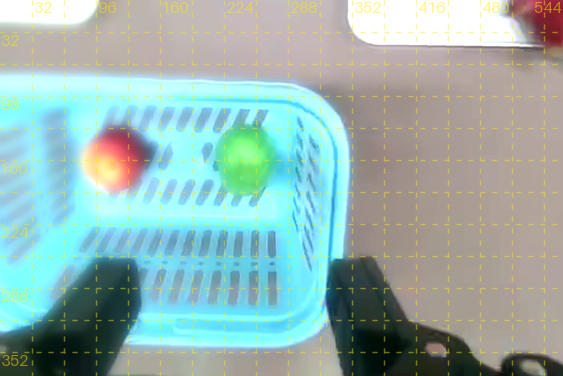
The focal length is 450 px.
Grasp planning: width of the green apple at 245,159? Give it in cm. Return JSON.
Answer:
{"value_cm": 6.7}
